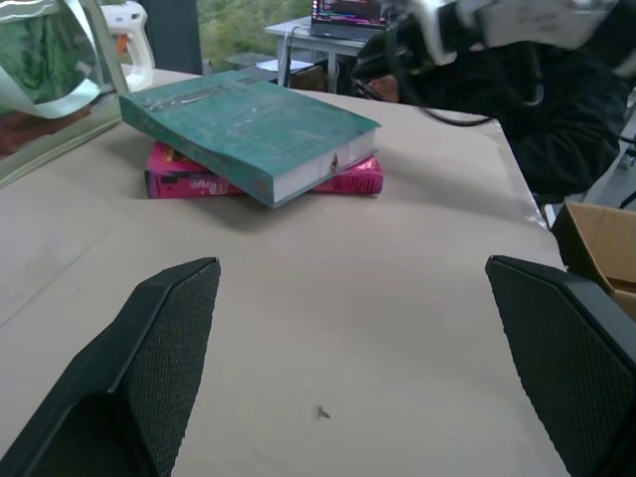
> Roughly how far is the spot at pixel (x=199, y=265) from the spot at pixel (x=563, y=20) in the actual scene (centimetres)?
Looks like 36.9 centimetres.
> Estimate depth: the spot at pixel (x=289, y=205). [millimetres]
Roughly 378 millimetres.
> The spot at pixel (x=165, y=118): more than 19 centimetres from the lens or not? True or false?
true
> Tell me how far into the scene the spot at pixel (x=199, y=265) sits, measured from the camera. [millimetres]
The spot at pixel (x=199, y=265) sits about 89 millimetres away.
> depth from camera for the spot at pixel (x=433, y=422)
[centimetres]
It's about 21.1 centimetres away.
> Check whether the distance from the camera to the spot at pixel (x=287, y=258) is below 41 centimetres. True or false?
true
